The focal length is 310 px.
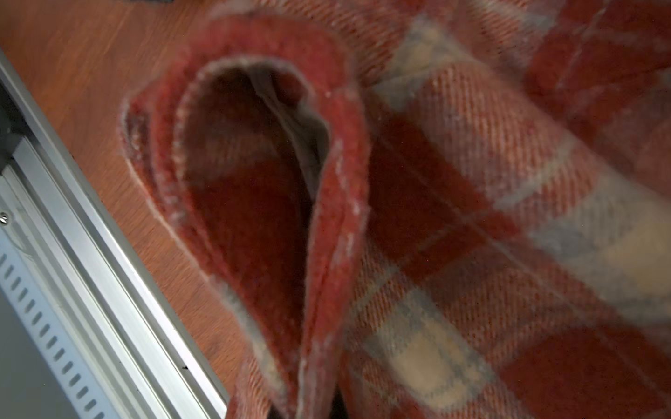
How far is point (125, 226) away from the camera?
0.656 feet

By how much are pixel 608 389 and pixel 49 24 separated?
0.344 meters

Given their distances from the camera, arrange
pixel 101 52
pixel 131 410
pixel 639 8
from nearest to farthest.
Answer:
pixel 639 8
pixel 101 52
pixel 131 410

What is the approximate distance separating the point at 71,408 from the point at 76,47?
251 millimetres

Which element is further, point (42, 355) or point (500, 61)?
point (42, 355)

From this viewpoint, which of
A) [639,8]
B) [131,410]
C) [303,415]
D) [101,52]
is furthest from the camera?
[131,410]

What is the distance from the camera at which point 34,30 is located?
0.655 ft

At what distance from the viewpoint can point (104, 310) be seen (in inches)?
8.40

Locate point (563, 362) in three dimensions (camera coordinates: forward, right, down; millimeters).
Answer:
(118, 82, 52)

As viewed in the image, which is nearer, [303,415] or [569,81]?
[303,415]

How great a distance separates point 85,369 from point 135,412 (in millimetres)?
52

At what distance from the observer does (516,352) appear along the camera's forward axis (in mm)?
121

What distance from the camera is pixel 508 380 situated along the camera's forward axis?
12.1 centimetres

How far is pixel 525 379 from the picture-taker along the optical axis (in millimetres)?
120

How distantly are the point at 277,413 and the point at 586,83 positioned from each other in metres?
0.140

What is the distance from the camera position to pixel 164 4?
0.566ft

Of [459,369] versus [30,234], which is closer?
[459,369]

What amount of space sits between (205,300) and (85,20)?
18.1 cm

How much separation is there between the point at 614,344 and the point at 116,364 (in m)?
0.280

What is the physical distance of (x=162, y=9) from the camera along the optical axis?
174mm

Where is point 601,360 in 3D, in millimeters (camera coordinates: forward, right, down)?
(118, 95, 50)

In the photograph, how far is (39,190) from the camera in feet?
0.708

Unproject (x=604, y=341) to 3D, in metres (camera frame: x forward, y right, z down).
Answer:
(0.117, 0.095, 0.044)
